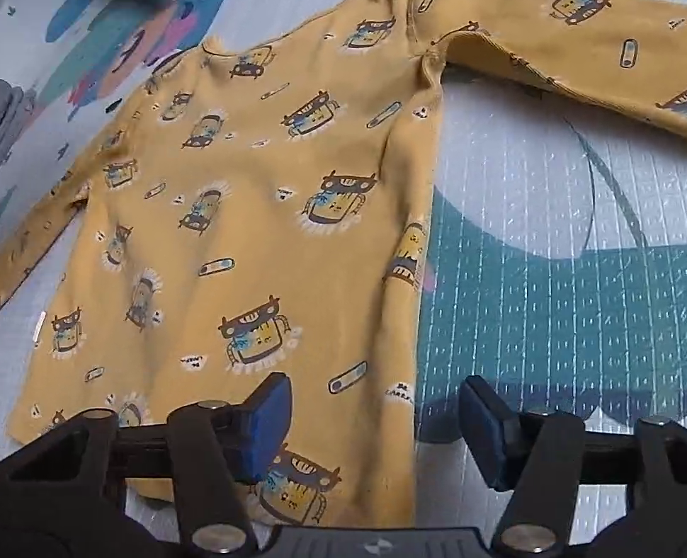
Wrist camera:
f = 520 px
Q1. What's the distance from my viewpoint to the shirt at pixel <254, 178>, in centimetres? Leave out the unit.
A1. 27.5

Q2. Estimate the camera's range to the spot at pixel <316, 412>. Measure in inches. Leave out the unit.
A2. 7.6

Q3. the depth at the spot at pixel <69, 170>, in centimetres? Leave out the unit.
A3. 43.8

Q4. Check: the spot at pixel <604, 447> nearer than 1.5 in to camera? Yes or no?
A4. no

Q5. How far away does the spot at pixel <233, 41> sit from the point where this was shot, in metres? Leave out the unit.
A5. 0.399

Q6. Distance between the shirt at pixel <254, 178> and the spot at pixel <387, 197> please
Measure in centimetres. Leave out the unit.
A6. 8.5

